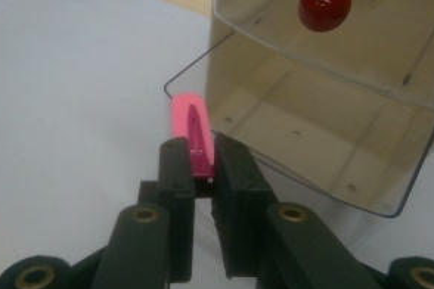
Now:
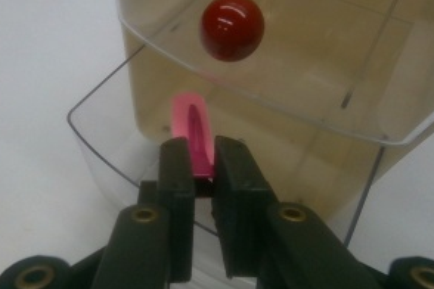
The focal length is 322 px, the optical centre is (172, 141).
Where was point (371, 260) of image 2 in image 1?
[420, 247]
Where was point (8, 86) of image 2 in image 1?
[85, 79]
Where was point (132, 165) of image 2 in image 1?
hidden
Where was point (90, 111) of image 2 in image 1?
[178, 88]
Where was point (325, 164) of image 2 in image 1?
[375, 157]
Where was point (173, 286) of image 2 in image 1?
hidden
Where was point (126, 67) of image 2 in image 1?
[208, 56]
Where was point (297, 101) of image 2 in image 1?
[348, 102]
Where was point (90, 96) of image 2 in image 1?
[181, 74]
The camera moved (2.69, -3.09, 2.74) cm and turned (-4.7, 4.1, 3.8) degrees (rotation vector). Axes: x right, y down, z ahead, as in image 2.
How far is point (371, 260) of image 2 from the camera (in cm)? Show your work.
Same point in image 1: (420, 247)
Lens distortion: small
With the camera's turn undone = (420, 247) rotated by (4.7, -4.1, -3.8) degrees = (386, 199)
Disparity in y = 199 − 260 = -61 px
Pixels from centre = 199 − 141 = 58 px
Depth = (focal length × move down − pixels from centre × move ahead) / disparity = (322 × (-3.09) − 58 × 2.74) / (-61) = (-994.98 − 158.92) / (-61) = -1153.9 / (-61) = 18.9 cm
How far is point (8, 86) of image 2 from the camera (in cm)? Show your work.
Same point in image 1: (85, 79)
Lens distortion: small
With the camera's turn undone = (85, 79) rotated by (4.7, -4.1, -3.8) degrees = (53, 56)
Disparity in x = 53 − 8 = 45 px
Pixels from centre = 53 − 172 = -119 px
Depth = (focal length × move right − pixels from centre × move ahead) / disparity = (322 × 2.69 − (-119) × 2.74) / 45 = (866.18 − (-326.06)) / 45 = 1192.24 / 45 = 26.5 cm
